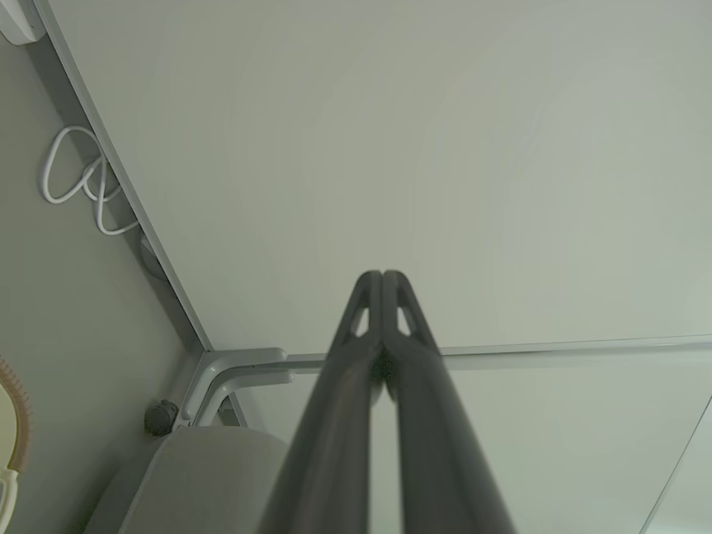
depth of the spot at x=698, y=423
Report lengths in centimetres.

Approximately 95.0cm

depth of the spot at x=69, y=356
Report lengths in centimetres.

Approximately 66.3cm

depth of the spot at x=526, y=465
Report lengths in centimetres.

Approximately 112.2cm

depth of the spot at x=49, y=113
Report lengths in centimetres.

Approximately 64.0cm

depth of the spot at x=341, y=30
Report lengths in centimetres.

Approximately 53.1cm

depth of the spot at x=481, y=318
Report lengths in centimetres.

Approximately 82.3cm

